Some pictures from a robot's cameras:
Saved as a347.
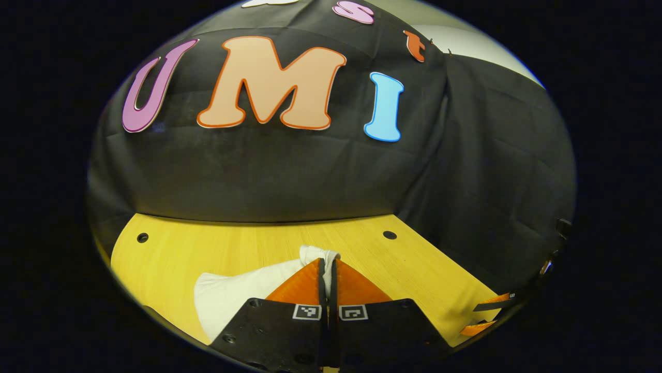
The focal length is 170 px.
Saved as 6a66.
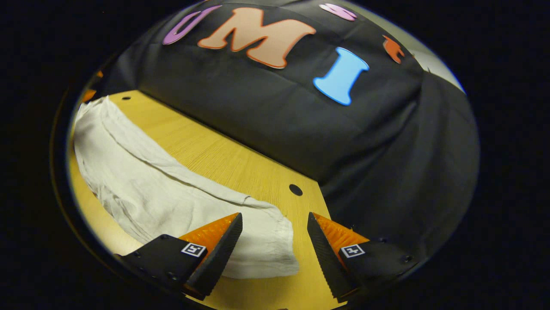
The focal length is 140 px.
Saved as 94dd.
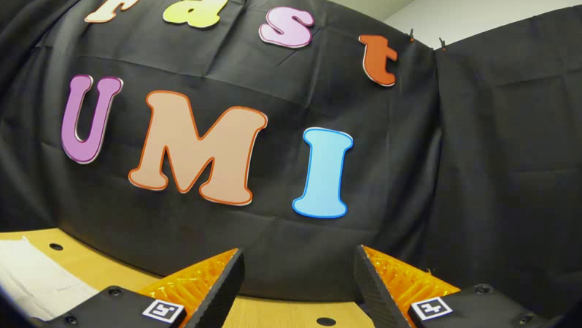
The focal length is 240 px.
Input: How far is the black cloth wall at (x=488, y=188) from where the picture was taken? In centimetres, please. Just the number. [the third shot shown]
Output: 67.0
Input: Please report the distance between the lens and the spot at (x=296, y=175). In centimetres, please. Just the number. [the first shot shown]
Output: 44.3
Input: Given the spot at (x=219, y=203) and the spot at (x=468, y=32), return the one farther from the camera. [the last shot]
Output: spot at (x=468, y=32)
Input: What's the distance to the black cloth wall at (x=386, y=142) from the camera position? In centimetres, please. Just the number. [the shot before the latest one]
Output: 55.2
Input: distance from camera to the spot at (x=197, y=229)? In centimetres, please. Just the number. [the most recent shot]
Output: 62.1
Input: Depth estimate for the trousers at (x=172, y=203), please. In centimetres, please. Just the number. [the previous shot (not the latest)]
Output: 18.1
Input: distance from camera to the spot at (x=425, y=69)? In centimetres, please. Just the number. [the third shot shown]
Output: 98.4
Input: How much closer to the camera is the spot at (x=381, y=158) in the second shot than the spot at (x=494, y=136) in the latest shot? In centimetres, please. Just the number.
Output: 9.6
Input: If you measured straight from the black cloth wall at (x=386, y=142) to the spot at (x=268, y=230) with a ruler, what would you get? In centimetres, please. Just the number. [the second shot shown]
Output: 72.2
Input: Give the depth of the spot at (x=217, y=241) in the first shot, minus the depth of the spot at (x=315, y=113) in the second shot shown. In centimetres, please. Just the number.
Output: -13.6
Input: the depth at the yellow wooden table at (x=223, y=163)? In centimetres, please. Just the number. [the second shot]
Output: 39.6
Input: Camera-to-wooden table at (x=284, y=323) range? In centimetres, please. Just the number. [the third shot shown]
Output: 53.4
